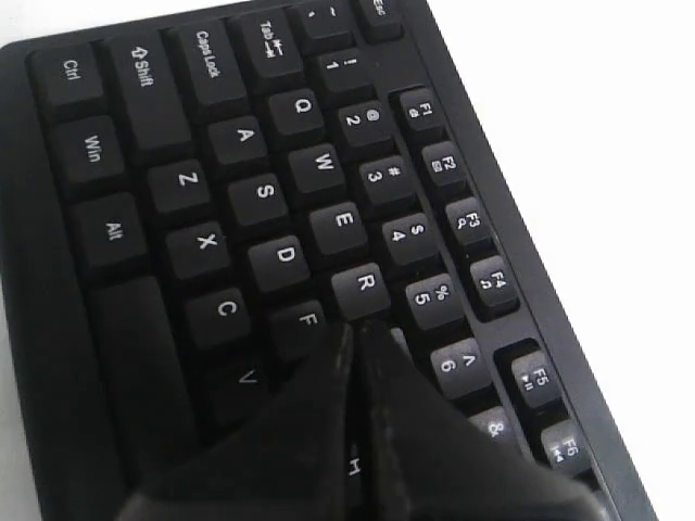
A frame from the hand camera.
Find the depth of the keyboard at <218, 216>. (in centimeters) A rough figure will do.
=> approximately 15 centimeters
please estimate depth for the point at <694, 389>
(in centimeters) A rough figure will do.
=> approximately 18 centimeters
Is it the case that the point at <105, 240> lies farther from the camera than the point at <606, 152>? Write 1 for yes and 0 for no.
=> 0
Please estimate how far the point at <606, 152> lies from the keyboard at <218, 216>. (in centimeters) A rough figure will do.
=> approximately 15 centimeters
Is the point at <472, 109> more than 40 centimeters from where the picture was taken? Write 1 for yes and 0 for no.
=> 0
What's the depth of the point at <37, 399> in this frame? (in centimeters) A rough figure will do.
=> approximately 13 centimeters
